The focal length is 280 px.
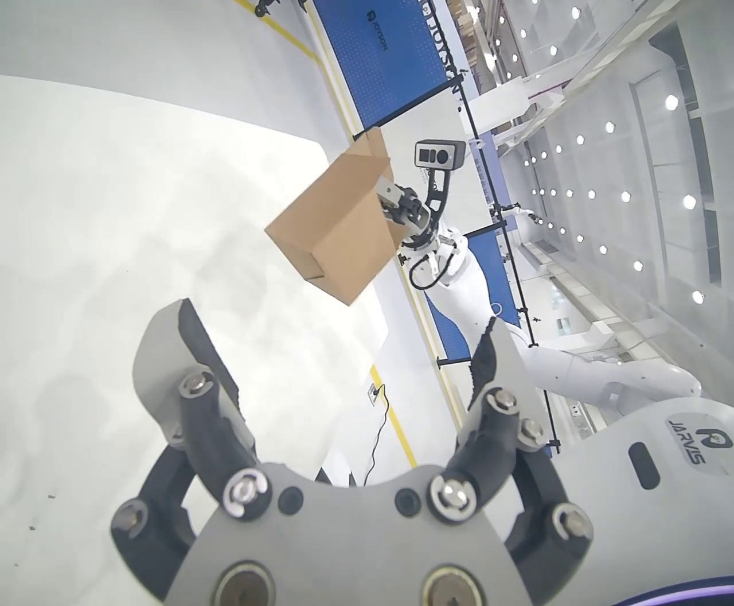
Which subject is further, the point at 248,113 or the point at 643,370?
the point at 248,113

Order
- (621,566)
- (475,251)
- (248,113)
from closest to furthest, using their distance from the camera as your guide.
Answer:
(621,566)
(248,113)
(475,251)

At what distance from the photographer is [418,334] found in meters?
3.241

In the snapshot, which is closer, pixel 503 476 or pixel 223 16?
pixel 503 476

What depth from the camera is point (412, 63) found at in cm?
254.6

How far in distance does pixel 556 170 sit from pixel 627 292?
9.340 feet

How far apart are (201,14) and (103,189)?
1.928 metres

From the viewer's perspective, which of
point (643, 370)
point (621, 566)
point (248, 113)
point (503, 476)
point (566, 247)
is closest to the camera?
point (503, 476)

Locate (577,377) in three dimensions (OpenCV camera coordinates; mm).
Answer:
(435, 134, 506)

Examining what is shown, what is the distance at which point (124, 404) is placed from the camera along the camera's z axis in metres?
0.240

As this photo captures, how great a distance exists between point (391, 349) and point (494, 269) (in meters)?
1.532

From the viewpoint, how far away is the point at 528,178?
581.2 centimetres

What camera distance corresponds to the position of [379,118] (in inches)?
112.59

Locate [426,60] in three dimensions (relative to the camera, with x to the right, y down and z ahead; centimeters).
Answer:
(72.5, -235.8, 248.9)

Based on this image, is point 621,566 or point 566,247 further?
point 566,247

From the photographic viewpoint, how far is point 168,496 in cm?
6.8

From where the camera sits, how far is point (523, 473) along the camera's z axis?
73mm

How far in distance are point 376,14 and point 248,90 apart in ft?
6.656

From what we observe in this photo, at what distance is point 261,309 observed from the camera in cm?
42.8

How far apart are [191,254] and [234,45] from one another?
2.006 meters

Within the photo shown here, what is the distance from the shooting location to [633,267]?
473.4cm

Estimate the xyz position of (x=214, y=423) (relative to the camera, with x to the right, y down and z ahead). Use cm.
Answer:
(-3.4, 2.9, 6.8)

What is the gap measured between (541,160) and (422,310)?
5.007m
